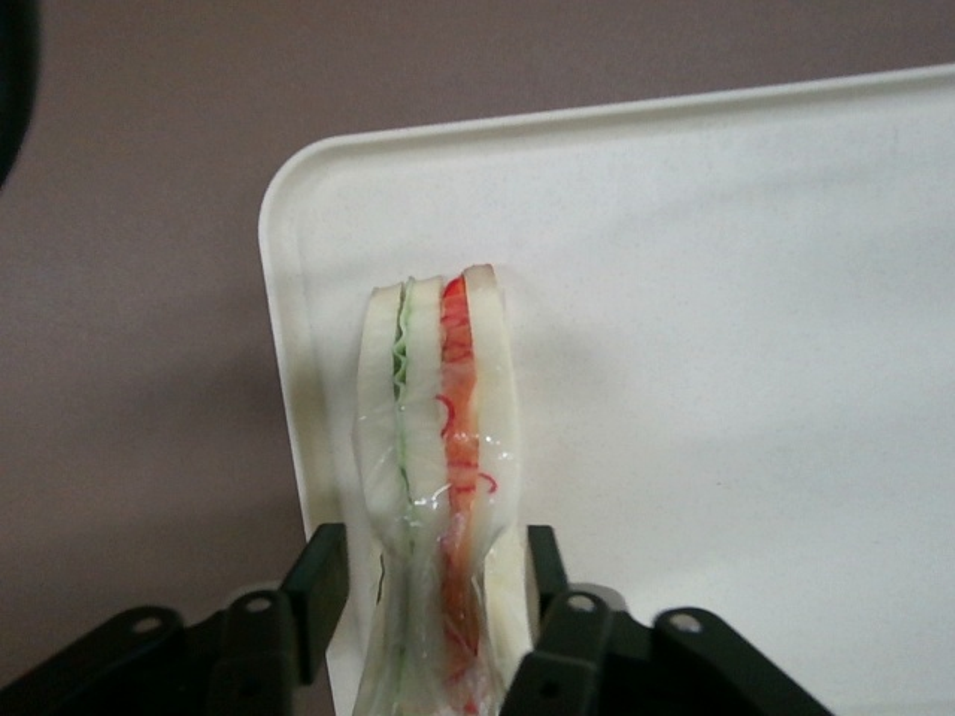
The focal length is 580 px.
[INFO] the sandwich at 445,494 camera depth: 16 centimeters
